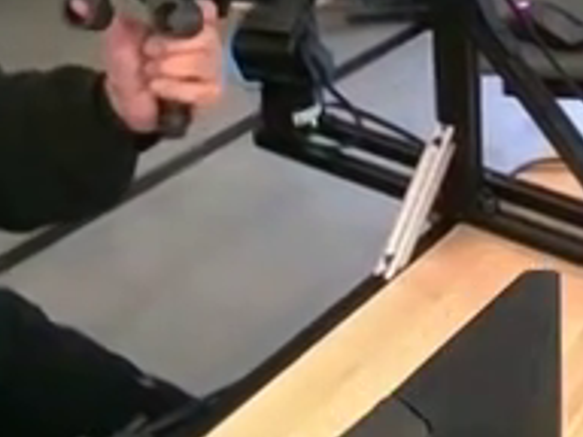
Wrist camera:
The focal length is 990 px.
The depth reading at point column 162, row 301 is 2.4 m.
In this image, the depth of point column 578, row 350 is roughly 0.8 m.
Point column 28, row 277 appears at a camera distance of 2.6 m.
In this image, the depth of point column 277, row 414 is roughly 0.8 m.
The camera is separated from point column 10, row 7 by 4.0 m.
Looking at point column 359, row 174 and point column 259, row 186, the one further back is point column 259, row 186.
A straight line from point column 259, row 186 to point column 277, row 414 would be 2.0 m long.
